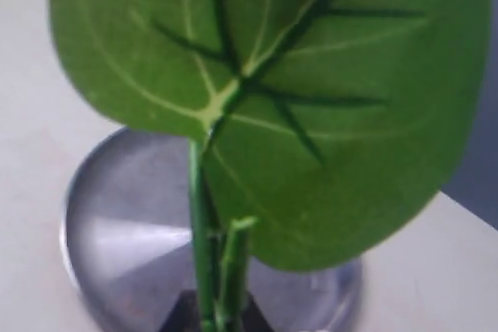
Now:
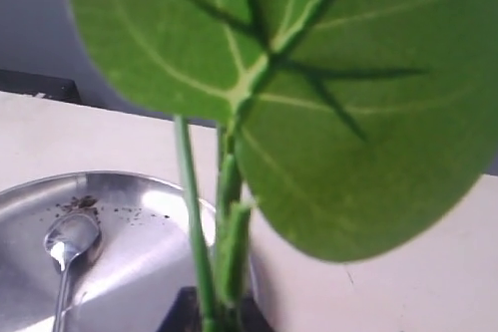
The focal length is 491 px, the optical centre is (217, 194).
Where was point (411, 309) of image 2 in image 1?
out of view
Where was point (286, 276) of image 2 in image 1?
[366, 303]
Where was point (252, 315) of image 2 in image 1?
on the gripper
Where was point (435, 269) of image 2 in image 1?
out of view
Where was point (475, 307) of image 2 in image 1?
out of view
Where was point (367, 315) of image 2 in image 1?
out of view
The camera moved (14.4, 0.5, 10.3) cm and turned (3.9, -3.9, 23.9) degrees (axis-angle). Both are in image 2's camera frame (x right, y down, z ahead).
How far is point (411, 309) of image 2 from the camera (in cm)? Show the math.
Match in image 1: out of view, so can't triangulate
Depth ≈ 28.5 cm
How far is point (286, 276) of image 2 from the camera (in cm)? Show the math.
Match in image 1: (366, 303)
Lens distortion: small
Without the rotation = (366, 303) rotated by (-3.9, 3.9, -23.9) degrees = (445, 261)
Disparity in x = 445 - 286 = 159 px
Pixels from centre = 445 - 217 = 228 px
Depth = (focal length · move right - pixels from centre · move ahead) / disparity = (491 · 14.4 - 228 · 10.3) / 159 = (7070.4 - 2348.4) / 159 = 4722 / 159 = 29.7 cm
